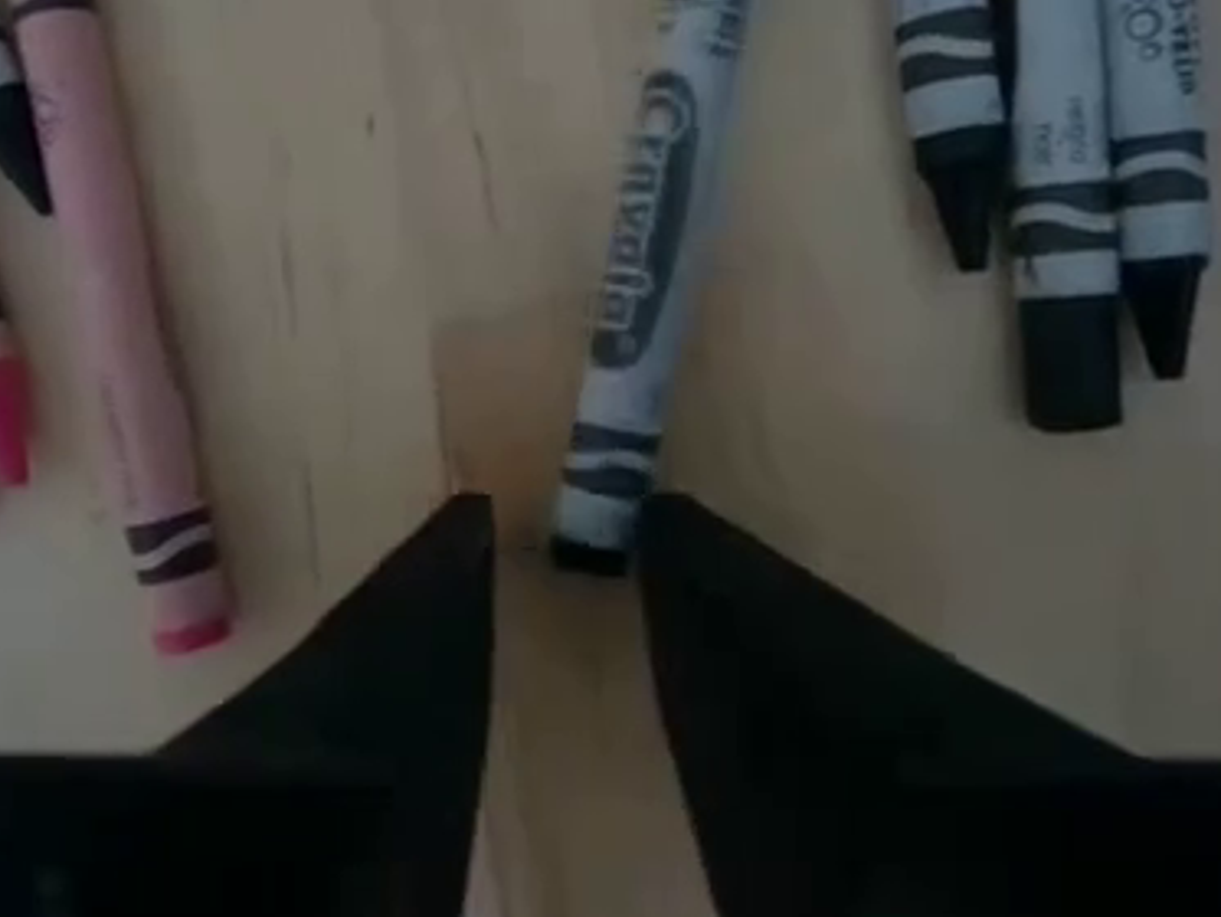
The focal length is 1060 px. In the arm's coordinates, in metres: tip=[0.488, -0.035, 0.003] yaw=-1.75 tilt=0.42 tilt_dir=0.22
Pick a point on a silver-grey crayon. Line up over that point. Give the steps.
Silver-grey crayon: pixel (646, 253)
Going straight down, the gripper lands at: (589, 544)
Offset right in the picture ≈ 0.006 m
Offset up in the picture ≈ 0.029 m
Picture right, in the arm's axes = (cos(yaw), sin(yaw)) = (cos(-1.75), sin(-1.75)) = (-0.178, -0.984)
Picture up, in the arm's axes = (-sin(yaw), cos(yaw)) = (0.984, -0.178)
Move = offset right × picture right + offset up × picture up = 0.006 × (-0.178, -0.984) + 0.029 × (0.984, -0.178) = (0.027, -0.011) m
New position = tip + move = (0.488, -0.035) + (0.027, -0.011) = (0.515, -0.046) m
Distance to move = √(0.027² + (-0.011)²) = 0.029 m
Lined up already (within 0.02 m)? 0.029 ≥ 0.02, so no
